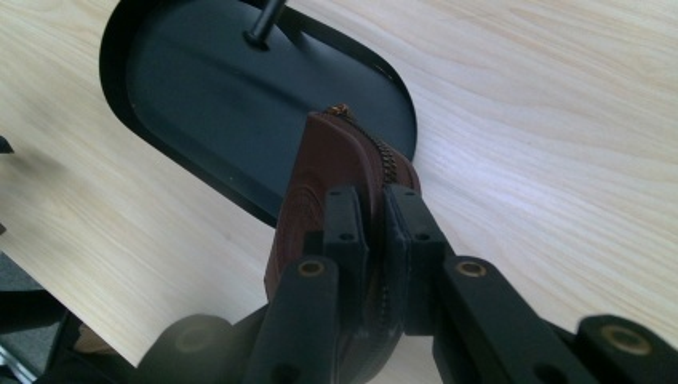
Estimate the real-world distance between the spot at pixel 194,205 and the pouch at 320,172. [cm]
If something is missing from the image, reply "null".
20.1cm
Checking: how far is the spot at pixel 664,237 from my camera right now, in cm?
23.4cm
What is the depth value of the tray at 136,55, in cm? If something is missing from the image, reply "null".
33.0cm
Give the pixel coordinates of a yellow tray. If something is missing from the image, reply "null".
null
